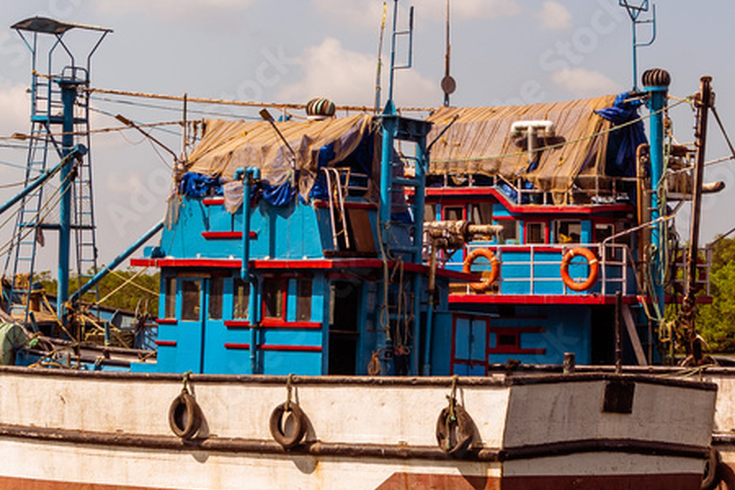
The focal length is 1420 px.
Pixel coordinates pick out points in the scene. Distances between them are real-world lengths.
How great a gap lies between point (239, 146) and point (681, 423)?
8.60 meters

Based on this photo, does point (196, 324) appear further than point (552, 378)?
Yes

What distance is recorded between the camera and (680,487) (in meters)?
21.4

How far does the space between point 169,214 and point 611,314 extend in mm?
8666

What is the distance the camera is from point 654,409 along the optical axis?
20672 mm

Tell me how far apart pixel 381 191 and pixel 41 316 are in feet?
29.8

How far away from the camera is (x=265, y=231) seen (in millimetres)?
22846

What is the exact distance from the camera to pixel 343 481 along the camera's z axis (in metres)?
20.1

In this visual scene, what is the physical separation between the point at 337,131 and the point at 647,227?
7004mm

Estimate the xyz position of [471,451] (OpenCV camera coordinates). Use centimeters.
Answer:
(137, 272, 1907)

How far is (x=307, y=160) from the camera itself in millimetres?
22986

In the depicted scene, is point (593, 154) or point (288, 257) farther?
point (593, 154)

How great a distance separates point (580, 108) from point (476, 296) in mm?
5015

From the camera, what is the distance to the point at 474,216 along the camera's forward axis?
2855 cm

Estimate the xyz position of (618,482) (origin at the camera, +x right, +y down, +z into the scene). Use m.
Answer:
(3.55, 3.36, 20.56)

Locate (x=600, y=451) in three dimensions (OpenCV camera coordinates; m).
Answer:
(3.25, 2.87, 20.20)

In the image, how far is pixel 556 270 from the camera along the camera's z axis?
86.2ft

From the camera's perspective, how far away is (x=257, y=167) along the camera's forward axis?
23282mm

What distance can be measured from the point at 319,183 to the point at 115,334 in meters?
8.84

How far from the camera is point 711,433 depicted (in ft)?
71.4

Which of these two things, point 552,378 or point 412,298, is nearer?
point 552,378

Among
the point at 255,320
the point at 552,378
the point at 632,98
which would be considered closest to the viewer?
the point at 552,378

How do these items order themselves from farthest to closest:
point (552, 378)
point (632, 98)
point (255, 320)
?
point (632, 98) > point (255, 320) > point (552, 378)
